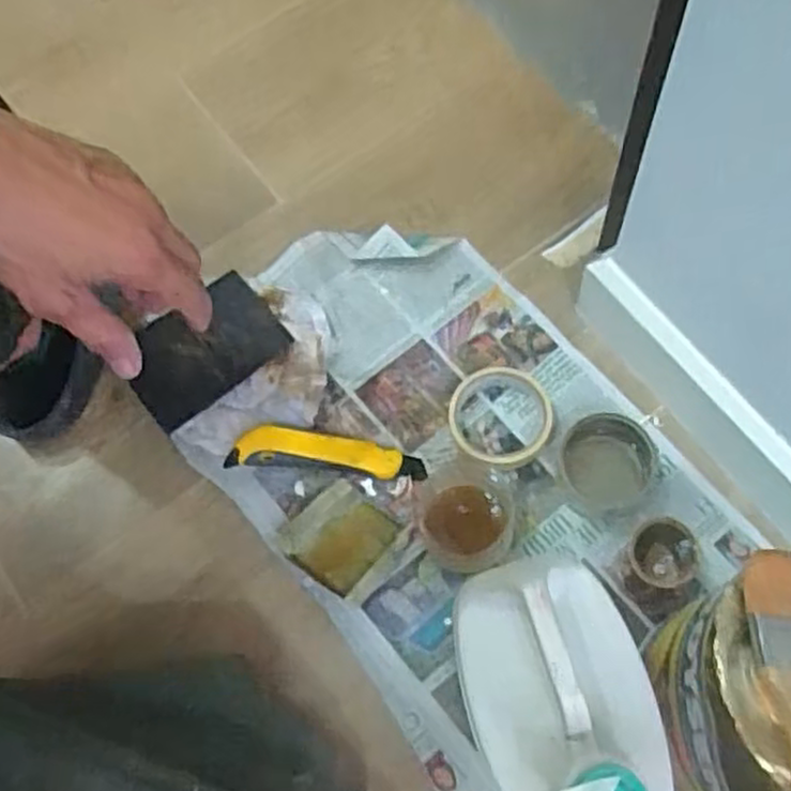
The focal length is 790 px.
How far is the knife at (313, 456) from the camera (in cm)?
69.5
